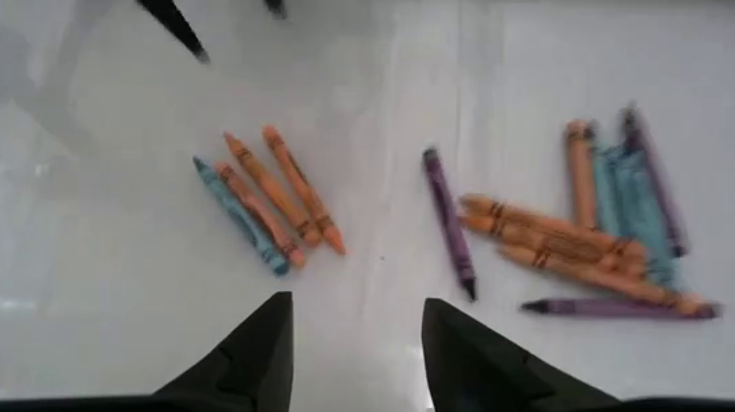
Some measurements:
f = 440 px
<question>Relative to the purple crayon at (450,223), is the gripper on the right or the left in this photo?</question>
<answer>Left</answer>
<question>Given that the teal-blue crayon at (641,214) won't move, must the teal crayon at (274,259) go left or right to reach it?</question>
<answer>Right</answer>
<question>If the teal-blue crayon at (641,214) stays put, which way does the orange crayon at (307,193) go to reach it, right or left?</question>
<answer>Right</answer>
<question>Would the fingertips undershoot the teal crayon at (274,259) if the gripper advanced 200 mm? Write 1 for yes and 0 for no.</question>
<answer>0</answer>
